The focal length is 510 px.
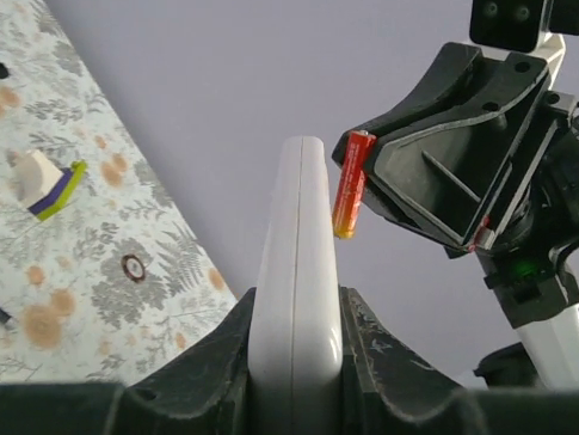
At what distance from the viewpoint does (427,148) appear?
0.727ft

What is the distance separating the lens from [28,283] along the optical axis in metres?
0.52

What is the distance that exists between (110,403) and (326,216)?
98 mm

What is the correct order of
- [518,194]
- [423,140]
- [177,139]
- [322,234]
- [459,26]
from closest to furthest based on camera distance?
[322,234] < [423,140] < [518,194] < [459,26] < [177,139]

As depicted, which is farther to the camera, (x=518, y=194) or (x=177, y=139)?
(x=177, y=139)

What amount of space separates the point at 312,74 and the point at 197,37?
0.18 metres

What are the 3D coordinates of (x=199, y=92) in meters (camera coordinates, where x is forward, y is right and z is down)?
(0.819, -0.139, -0.195)

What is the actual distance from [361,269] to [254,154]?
10.11 inches

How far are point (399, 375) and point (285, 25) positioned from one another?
0.75m

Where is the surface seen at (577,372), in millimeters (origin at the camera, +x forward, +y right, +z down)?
(465, 272, 146)

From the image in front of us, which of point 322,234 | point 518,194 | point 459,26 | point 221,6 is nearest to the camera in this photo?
point 322,234

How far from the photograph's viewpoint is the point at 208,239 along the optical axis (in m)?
0.88

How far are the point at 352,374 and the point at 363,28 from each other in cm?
73.5

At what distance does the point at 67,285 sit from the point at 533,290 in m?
0.46

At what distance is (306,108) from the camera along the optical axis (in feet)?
2.61

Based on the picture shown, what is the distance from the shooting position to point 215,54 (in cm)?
79.8

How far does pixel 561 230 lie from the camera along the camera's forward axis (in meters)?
0.35

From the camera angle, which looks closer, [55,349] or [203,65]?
[55,349]

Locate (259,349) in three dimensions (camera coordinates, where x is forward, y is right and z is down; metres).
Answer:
(0.086, -0.005, 0.022)

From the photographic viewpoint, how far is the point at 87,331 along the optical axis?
0.55 metres

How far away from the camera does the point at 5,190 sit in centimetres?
55.1

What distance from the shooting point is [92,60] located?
2.712ft

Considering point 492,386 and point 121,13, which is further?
point 121,13
